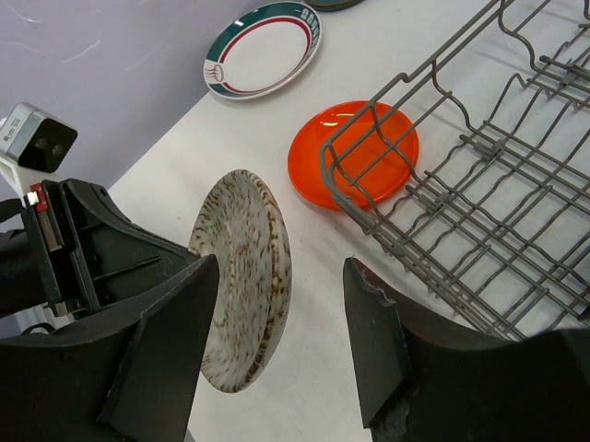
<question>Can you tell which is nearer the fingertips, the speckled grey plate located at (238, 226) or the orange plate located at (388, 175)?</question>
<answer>The speckled grey plate</answer>
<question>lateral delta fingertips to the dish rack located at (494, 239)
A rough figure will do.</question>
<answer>Right: 20 centimeters</answer>
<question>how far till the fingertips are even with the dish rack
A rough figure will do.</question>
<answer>13 centimeters</answer>
